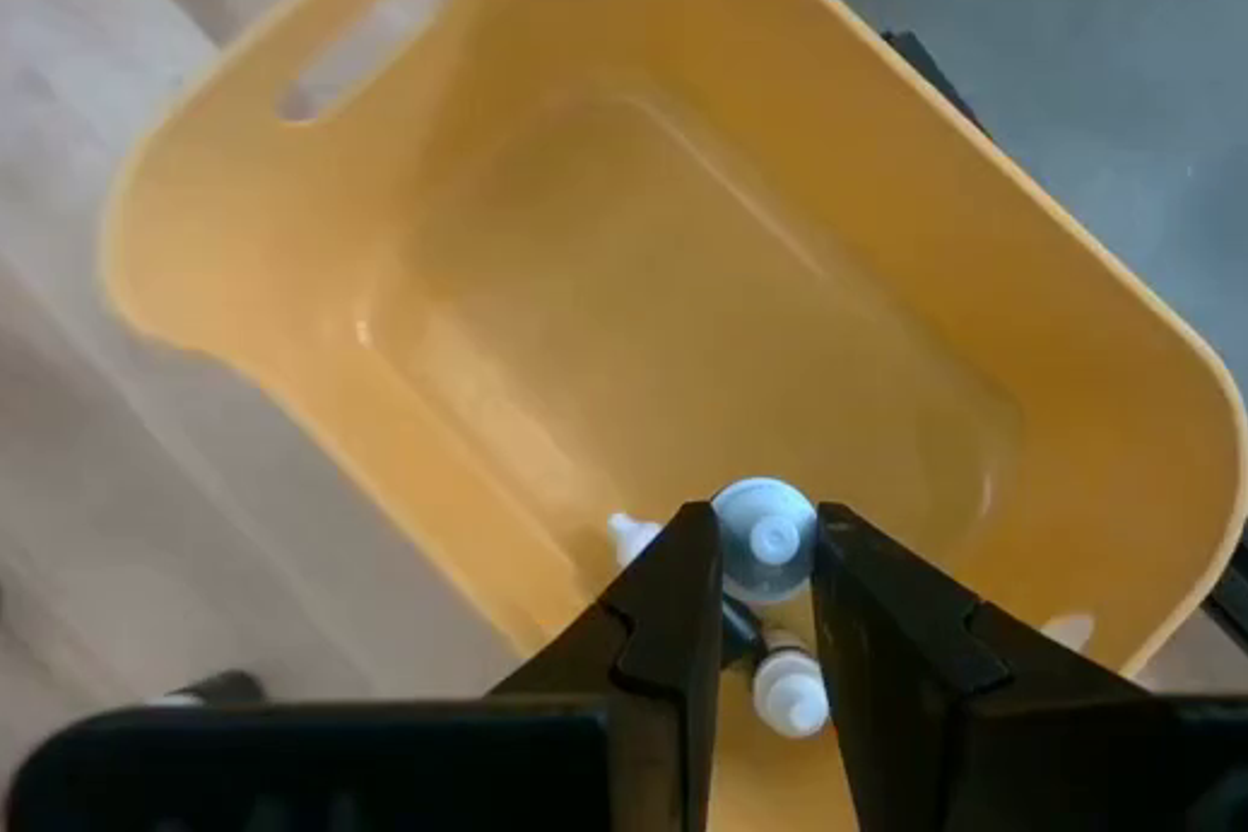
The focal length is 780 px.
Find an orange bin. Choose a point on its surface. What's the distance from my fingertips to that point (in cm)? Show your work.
Where the fingertips would meet: at (771, 533), depth ≈ 10.9 cm
Orange bin: at (639, 261), depth ≈ 22.5 cm
Ahead = object depth − fingertip depth = 22.5 − 10.9 = 11.6 cm
Right of the fingertips ≈ -2.7 cm
Down from the fingertips ≈ -5.8 cm
Total distance = √(ahead² + right² + down²) = √(11.6² + (-2.7)² + (-5.8)²) = 13.2 cm
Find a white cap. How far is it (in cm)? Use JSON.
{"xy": [622, 534], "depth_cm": 21.4}
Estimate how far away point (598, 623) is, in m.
0.070
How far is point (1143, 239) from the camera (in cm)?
107.6
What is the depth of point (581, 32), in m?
0.213
